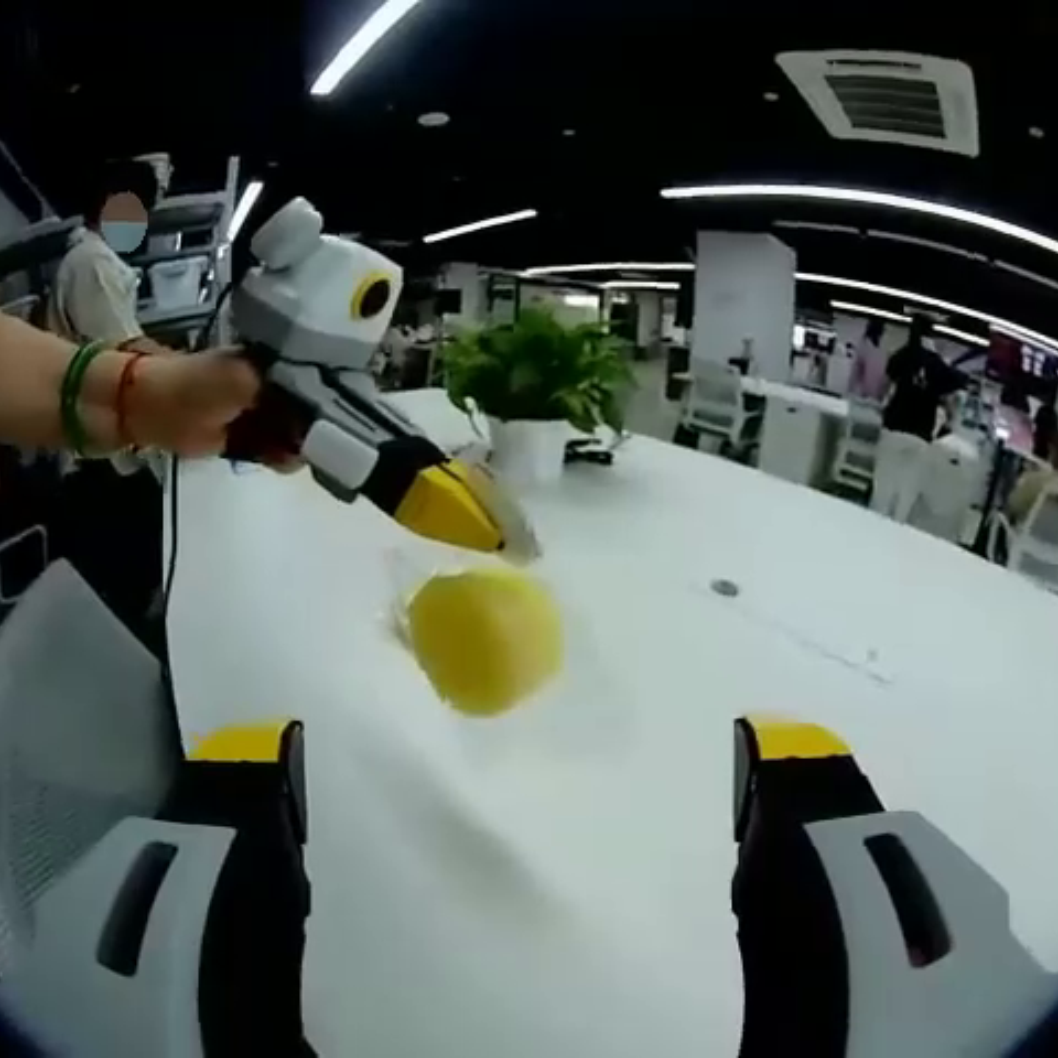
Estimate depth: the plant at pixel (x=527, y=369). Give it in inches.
29.2 in
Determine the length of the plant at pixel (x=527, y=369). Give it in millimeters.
345 mm
